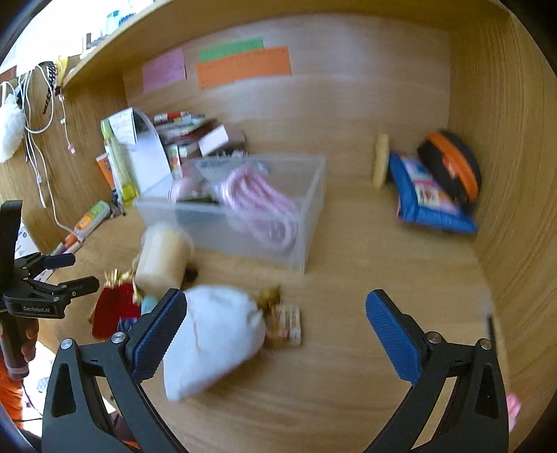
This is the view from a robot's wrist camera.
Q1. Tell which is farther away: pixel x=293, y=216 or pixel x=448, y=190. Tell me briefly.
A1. I'd go with pixel x=448, y=190.

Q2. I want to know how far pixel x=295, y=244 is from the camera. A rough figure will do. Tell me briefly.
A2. Around 0.22 m.

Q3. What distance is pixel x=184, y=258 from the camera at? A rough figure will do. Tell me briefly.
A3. 0.23 m from the camera.

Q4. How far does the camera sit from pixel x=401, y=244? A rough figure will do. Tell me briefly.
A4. It's 0.26 m away.

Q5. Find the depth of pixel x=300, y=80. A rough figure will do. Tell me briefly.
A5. Roughly 0.33 m from the viewpoint.

